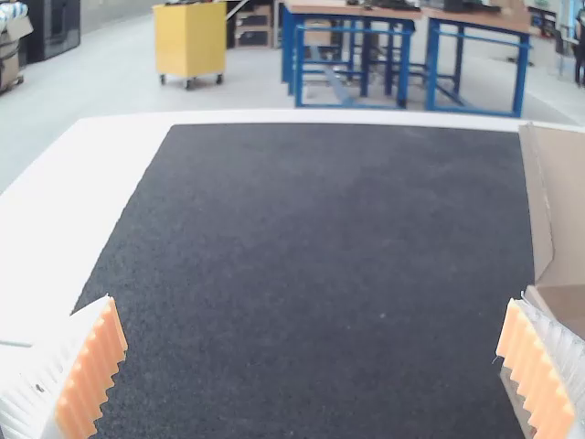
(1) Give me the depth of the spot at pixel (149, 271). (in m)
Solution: 0.49
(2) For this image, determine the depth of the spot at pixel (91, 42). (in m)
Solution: 7.54
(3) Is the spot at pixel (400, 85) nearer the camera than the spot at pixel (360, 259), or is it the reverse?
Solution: spot at pixel (360, 259)
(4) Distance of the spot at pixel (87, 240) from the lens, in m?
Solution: 0.54
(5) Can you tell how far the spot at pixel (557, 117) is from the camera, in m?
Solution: 4.31
